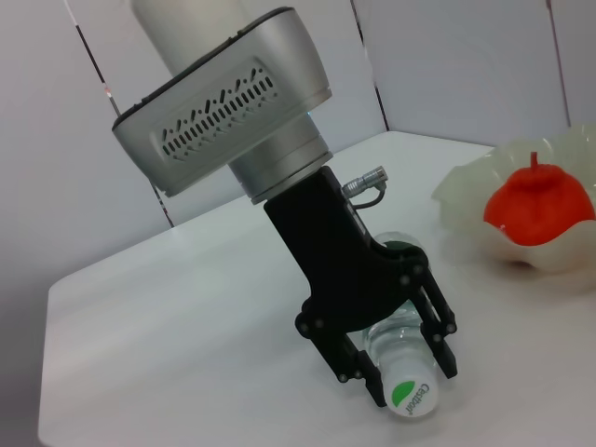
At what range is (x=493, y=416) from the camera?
34.6 cm

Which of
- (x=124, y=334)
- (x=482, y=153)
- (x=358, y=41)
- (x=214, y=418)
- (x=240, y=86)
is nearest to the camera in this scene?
(x=240, y=86)

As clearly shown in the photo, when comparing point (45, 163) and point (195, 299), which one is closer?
point (195, 299)

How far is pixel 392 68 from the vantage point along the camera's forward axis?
90.0 centimetres

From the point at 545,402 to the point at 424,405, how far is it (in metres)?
0.07

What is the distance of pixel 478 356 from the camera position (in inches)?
15.77

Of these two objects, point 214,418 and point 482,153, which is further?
point 482,153

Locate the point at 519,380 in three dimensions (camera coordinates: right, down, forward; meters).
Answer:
(0.138, 0.100, 0.367)

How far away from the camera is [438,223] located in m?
0.61

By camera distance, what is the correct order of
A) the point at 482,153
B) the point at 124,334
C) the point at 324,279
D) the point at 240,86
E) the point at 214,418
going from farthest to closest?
the point at 482,153 > the point at 124,334 > the point at 214,418 > the point at 324,279 > the point at 240,86

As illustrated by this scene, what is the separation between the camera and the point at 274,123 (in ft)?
0.91

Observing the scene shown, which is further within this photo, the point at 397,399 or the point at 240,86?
the point at 397,399

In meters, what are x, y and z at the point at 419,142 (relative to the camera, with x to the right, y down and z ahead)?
(0.180, -0.130, 0.882)

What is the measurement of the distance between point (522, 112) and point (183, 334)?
468 millimetres

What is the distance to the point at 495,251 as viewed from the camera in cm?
46.5

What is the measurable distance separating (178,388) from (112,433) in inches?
2.41

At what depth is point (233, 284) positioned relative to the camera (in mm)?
640

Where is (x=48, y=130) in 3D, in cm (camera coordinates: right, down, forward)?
(-36.3, -13.4, 80.9)

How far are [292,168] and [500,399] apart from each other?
7.75 inches

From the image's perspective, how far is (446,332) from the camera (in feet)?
1.18

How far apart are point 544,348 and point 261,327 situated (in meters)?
0.25

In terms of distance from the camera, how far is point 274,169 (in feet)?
1.02

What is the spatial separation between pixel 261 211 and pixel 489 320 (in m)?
0.46
